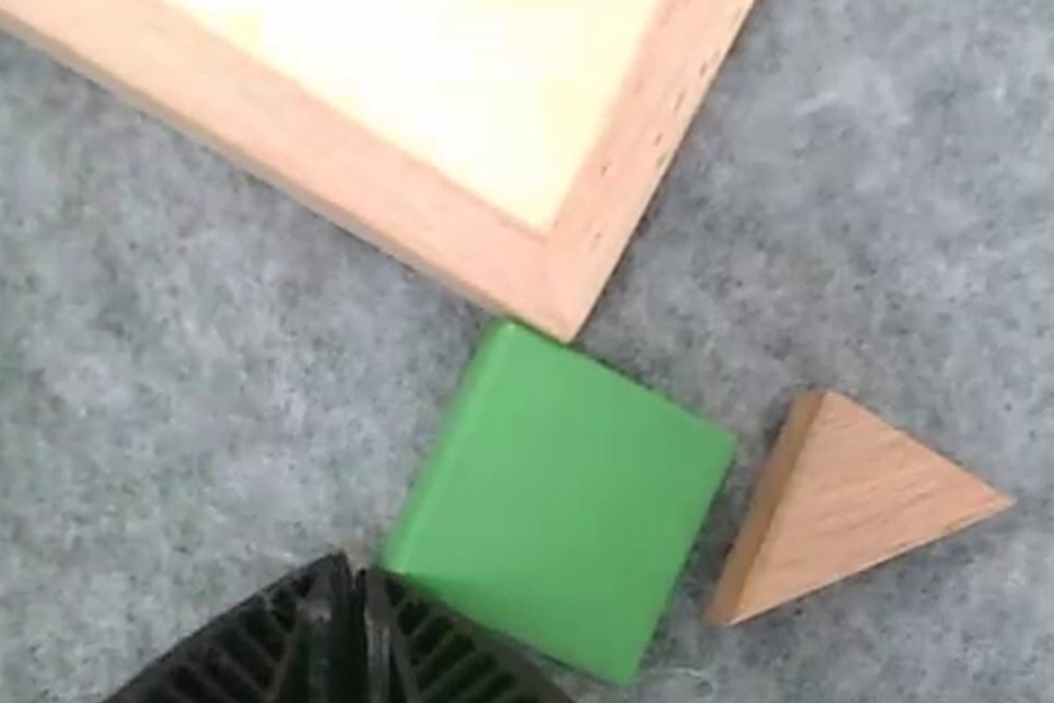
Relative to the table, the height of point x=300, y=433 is 0 cm.
